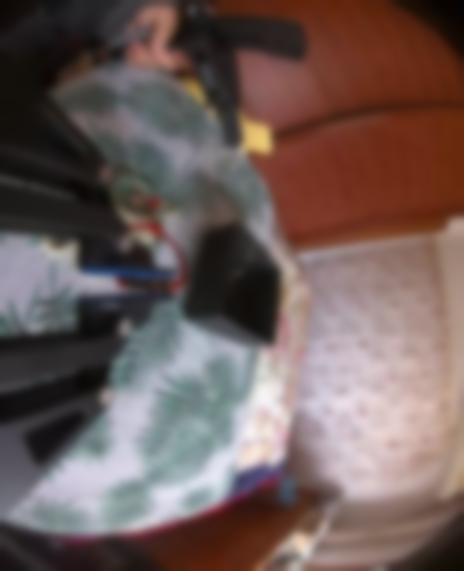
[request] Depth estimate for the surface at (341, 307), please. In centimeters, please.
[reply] 193 centimetres
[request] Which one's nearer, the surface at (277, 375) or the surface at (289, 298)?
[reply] the surface at (277, 375)
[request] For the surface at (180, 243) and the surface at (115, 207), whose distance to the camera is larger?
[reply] the surface at (180, 243)
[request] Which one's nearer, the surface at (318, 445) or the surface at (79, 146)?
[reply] the surface at (79, 146)
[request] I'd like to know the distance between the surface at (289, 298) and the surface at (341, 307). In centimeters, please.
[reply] 102 centimetres
